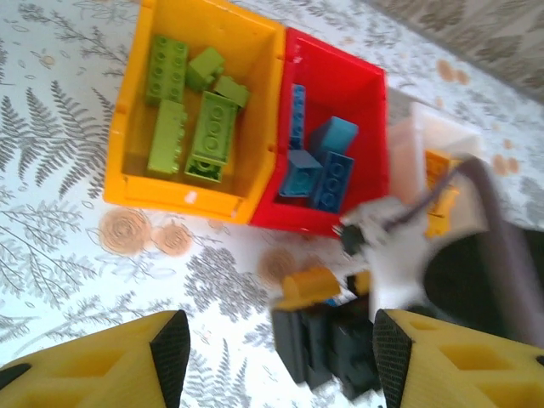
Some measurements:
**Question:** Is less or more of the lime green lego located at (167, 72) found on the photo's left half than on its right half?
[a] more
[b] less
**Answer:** [a] more

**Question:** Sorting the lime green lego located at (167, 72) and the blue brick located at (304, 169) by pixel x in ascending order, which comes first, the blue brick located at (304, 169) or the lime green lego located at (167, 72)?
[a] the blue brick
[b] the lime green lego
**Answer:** [b] the lime green lego

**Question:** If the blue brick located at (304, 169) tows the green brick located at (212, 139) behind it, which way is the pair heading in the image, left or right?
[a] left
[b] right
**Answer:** [b] right

